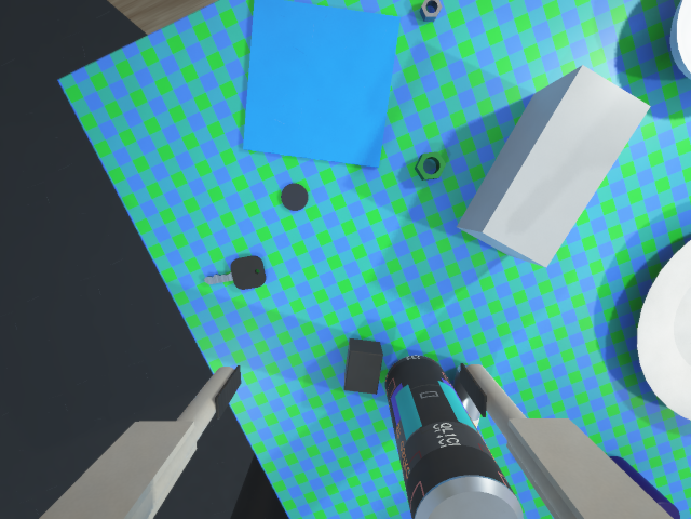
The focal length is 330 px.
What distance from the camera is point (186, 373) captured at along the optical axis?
128.6 cm

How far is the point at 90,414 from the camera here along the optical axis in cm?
131.8

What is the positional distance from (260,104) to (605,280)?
1.022 feet

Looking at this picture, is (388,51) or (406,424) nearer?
(406,424)

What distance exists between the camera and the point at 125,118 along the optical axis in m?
0.25

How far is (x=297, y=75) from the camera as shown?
0.24 meters

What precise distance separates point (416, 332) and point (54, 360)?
1601 millimetres

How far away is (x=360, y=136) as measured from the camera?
0.820ft

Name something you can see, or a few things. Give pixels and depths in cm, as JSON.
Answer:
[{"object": "tile", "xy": [319, 81], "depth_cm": 24.4}, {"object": "can", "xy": [443, 448], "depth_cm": 17.4}, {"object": "key", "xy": [242, 274], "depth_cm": 26.8}, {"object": "nut", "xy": [438, 165], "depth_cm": 24.9}, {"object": "block", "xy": [363, 366], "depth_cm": 25.7}, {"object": "coin", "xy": [294, 197], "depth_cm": 25.9}]

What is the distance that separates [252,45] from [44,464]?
1.92 metres

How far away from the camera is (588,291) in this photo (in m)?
0.27

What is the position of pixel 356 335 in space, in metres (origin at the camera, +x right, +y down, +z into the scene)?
(0.010, 0.065, 0.280)

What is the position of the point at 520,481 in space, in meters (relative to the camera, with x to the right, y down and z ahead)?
(0.163, 0.206, 0.303)

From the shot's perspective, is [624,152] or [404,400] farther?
[624,152]

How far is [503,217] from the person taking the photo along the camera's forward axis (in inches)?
8.33

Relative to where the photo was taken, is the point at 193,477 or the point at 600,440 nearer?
the point at 600,440

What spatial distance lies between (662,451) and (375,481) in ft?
0.86

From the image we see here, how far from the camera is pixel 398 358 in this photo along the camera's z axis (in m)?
0.28
